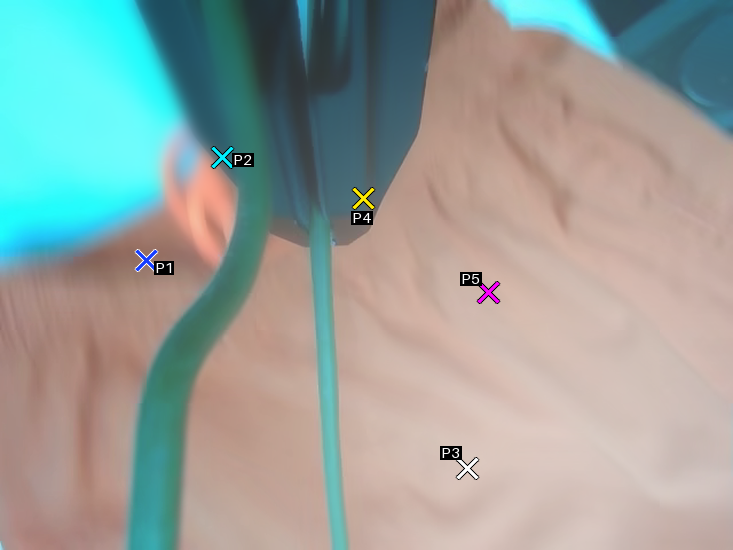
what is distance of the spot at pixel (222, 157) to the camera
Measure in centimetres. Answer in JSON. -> {"value_cm": 6.7}
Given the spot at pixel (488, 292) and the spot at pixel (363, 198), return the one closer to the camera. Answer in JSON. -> {"value": "spot at pixel (363, 198)"}
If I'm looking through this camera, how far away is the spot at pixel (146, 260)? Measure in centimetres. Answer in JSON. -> {"value_cm": 16.7}
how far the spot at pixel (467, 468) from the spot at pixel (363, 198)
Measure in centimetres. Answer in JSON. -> {"value_cm": 15.1}
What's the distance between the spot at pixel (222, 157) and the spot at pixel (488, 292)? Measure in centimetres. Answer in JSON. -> {"value_cm": 12.0}
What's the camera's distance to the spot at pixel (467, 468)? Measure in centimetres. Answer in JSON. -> {"value_cm": 18.5}
